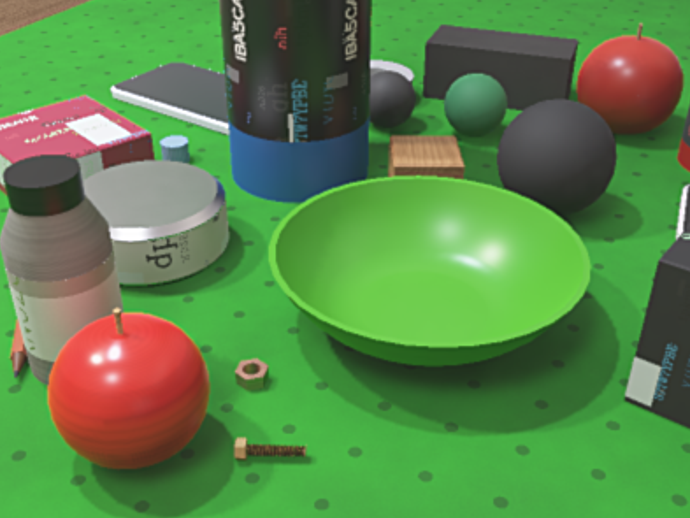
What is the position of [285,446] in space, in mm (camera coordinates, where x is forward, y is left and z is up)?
(337, 24, -74)

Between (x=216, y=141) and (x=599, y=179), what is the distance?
26.1cm

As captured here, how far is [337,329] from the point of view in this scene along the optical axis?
0.353m

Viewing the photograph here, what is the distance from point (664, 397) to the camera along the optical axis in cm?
35.6

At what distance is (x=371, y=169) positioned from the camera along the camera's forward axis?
1.828 feet

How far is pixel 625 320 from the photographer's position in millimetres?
420

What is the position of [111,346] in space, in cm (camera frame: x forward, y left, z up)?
(31.1, 8.5, -3.2)

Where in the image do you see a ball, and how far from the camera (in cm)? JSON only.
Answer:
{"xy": [390, 99], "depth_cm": 58.6}

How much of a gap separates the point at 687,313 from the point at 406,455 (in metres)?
0.123

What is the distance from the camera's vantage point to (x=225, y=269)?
45.6 centimetres

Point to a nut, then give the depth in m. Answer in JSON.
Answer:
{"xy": [253, 369], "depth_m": 0.382}

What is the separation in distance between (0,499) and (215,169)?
0.926 feet

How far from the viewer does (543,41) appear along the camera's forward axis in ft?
2.105

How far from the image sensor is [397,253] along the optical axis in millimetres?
456

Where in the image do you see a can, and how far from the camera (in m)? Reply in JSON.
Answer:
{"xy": [160, 220], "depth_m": 0.430}

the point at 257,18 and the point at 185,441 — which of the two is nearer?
the point at 185,441

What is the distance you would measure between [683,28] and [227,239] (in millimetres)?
547

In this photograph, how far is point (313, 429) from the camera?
1.163ft

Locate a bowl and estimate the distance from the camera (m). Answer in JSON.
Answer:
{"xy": [429, 267], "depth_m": 0.451}
